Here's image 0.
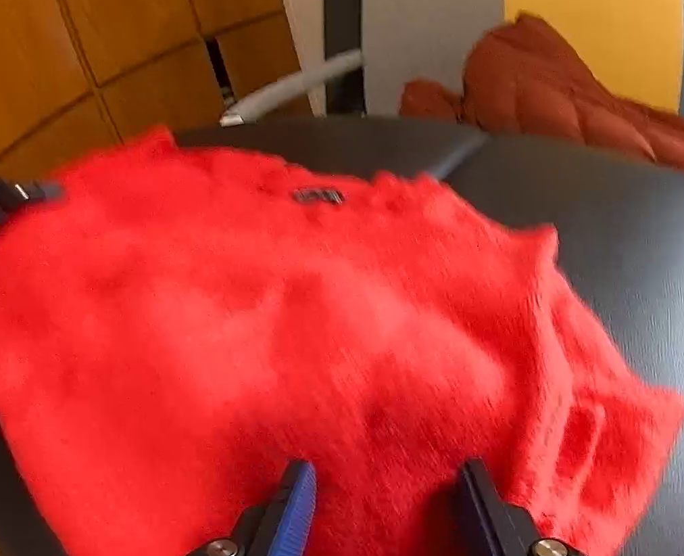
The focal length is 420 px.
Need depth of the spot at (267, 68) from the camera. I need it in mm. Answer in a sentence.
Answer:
It's about 1369 mm away.
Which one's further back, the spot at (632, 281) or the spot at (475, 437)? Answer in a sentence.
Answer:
The spot at (632, 281) is the more distant one.
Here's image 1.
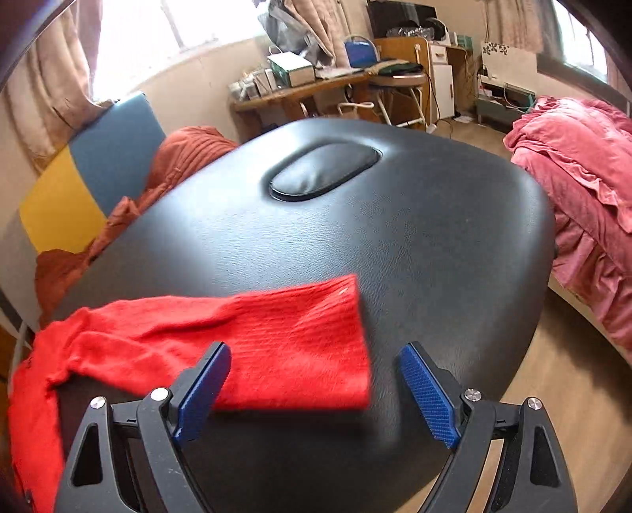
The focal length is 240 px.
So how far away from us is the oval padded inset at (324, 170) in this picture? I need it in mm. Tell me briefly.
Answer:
Maybe 293 mm.
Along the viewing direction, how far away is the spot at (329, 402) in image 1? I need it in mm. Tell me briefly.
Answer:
Depth: 120 mm.
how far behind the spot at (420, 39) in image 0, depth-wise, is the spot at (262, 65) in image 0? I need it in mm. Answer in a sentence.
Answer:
The gap is 471 mm.
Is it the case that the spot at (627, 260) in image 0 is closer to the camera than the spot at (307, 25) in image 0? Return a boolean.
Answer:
True
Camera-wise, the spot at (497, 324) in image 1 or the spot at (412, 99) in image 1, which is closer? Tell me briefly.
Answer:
Looks like the spot at (497, 324) in image 1.
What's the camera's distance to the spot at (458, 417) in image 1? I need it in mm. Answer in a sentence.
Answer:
It's 62 mm away.
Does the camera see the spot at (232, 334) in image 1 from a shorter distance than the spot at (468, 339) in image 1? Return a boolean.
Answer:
False
